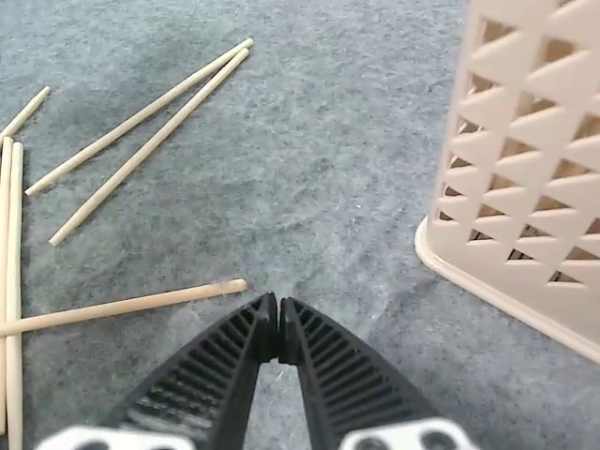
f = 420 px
Give me the range from the camera to the basket wall at pixel (525, 169).
Around 12.8 cm.
Pixel (318, 204) closer than pixel (150, 142)? Yes or no?
Yes.
Which one is deeper in the image, pixel (240, 103) or pixel (142, 296)?
Pixel (240, 103).
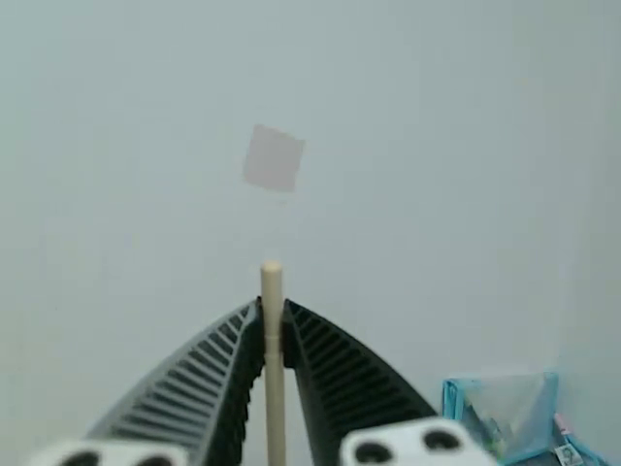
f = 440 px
Give me the range from the camera to the pale wall at pixel (147, 146).
Around 34.8 cm.
Pixel (216, 269) closer than pixel (137, 159)? Yes or no?
No.
Which one is deeper in the image, pixel (136, 303) or pixel (41, 161)?
Pixel (136, 303).
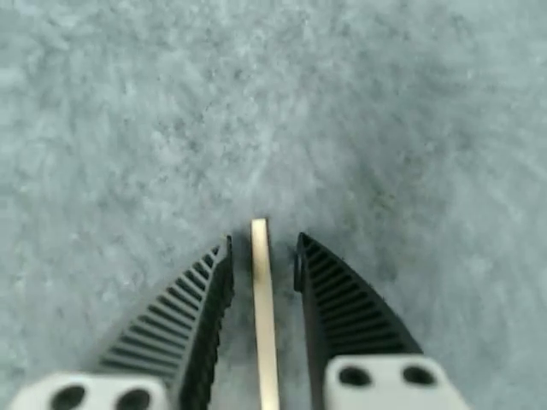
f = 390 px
Give me the range from the camera to the single stick at pixel (262, 325).
Around 13.8 cm.
Pixel (435, 224) closer than pixel (391, 323)? Yes or no?
No.
